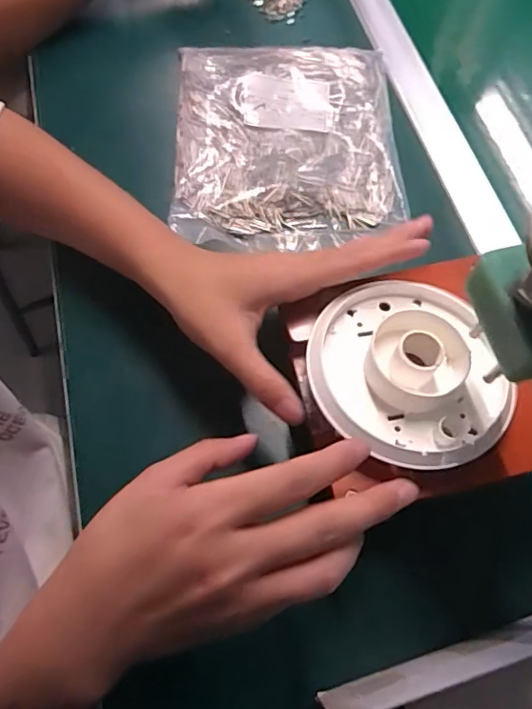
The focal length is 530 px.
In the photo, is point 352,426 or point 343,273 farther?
point 343,273

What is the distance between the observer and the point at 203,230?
447 mm

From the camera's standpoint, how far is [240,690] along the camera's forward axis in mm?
318

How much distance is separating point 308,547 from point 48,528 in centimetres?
29.2

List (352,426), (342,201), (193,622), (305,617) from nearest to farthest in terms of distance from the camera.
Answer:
(193,622)
(352,426)
(305,617)
(342,201)

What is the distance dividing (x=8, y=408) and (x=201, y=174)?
0.825 ft

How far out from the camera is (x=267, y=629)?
1.057ft

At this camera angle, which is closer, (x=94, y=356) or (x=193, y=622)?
(x=193, y=622)

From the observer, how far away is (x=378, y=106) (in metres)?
0.510

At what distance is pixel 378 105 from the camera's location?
20.11 inches

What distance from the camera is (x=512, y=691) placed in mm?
272

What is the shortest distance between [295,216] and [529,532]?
0.299 m

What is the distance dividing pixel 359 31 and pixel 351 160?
19.0 cm

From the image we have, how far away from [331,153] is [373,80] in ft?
0.338

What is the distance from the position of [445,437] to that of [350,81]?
385mm

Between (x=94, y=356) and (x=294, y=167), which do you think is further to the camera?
(x=294, y=167)

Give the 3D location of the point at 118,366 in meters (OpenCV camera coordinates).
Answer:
(-0.111, 0.009, 0.402)

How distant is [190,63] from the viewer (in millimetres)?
524

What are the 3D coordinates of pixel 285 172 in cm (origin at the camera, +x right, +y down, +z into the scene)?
(1.7, -16.1, 47.1)

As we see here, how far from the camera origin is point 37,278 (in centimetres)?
141.0

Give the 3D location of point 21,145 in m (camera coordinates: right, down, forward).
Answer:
(-0.183, -0.156, 0.398)

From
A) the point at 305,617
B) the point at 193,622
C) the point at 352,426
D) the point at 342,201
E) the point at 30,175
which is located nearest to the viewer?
the point at 193,622

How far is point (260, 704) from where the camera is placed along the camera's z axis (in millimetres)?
316
